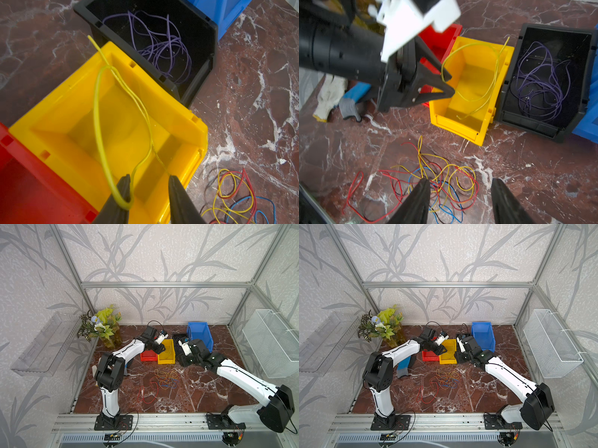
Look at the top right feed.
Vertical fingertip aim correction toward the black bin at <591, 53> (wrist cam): up
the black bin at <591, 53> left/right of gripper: right
